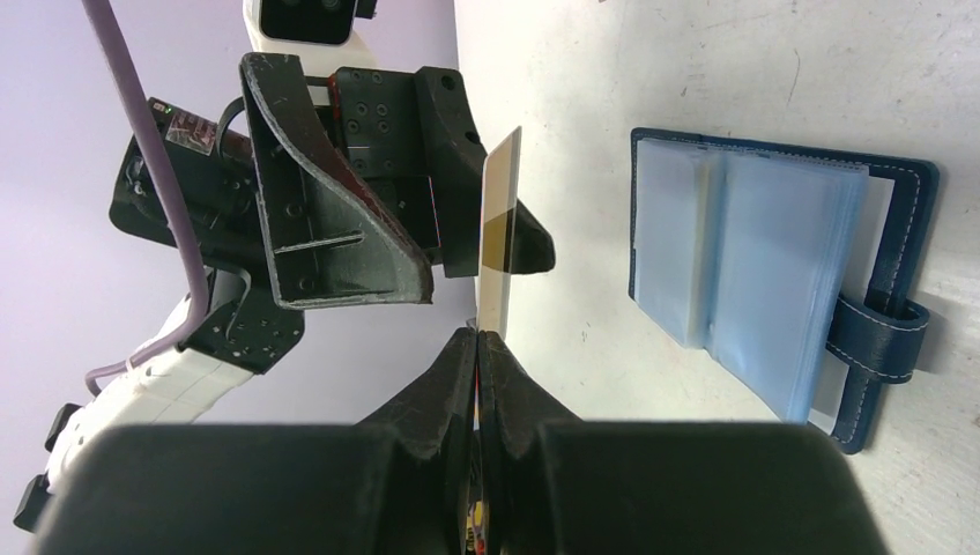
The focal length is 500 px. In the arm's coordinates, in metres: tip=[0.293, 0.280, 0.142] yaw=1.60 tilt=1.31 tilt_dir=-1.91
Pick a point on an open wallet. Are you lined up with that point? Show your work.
Open wallet: at (786, 279)
Going straight down, the gripper lands at: (796, 283)
Offset right in the picture ≈ -0.005 m
Offset up in the picture ≈ -0.002 m
Picture right, in the arm's axes = (cos(yaw), sin(yaw)) = (cos(1.60), sin(1.60)) = (-0.029, 1.000)
Picture up, in the arm's axes = (-sin(yaw), cos(yaw)) = (-1.000, -0.029)
Move = offset right × picture right + offset up × picture up = -0.005 × (-0.029, 1.000) + (-0.002) × (-1.000, -0.029) = (0.002, -0.005) m
New position = tip + move = (0.293, 0.280) + (0.002, -0.005) = (0.295, 0.275) m
Length of the move = √(0.002² + (-0.005)²) = 0.005 m
Lined up (within 0.02 m)? 0.005 < 0.02, so yes
